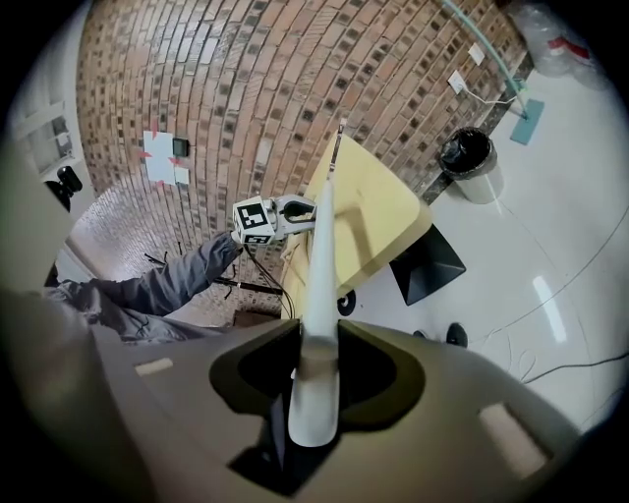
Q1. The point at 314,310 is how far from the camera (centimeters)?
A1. Approx. 10.2 cm.

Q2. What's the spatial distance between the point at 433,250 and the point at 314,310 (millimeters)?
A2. Approx. 871 mm.

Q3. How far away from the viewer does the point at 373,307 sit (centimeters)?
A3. Approx. 106.9 cm.

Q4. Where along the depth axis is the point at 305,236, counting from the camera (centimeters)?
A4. Approx. 53.0 cm.

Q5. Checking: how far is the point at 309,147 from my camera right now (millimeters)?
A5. Approx. 587 mm.

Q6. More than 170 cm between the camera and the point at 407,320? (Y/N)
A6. N.

